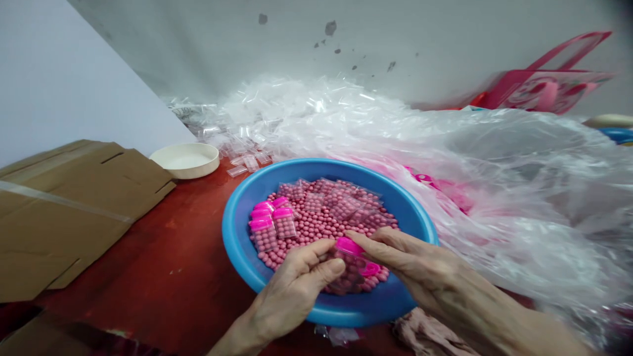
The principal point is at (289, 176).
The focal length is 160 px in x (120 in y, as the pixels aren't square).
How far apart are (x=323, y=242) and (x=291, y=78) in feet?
2.352

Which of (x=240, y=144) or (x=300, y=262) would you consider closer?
(x=300, y=262)

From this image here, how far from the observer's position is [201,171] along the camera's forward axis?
0.423 m

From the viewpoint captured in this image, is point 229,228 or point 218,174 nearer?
point 229,228

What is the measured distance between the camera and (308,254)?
0.154 m

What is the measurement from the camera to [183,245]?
1.012 feet

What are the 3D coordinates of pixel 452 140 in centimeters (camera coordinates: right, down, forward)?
(31.7, -9.4, 30.3)

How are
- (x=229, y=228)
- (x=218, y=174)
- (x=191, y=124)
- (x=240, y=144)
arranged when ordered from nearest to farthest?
(x=229, y=228) < (x=218, y=174) < (x=240, y=144) < (x=191, y=124)

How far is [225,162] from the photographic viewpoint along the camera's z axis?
1.703 feet

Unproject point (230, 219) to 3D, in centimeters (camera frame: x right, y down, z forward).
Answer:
(-9.3, 8.9, 24.3)

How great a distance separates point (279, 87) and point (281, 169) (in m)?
0.472

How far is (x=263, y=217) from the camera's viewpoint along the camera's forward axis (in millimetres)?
294

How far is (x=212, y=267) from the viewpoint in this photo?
0.285 meters

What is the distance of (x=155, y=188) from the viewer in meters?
0.363

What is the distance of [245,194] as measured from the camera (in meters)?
0.296

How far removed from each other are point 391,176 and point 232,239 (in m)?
0.321

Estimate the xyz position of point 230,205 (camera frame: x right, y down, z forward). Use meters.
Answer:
(-0.100, 0.064, 0.260)

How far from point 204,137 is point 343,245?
2.056 feet

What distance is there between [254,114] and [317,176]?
392mm

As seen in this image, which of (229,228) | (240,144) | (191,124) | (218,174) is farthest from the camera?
(191,124)

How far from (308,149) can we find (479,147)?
33.2 centimetres

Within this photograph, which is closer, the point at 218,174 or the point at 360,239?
the point at 360,239

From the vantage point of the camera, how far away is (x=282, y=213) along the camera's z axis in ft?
1.005
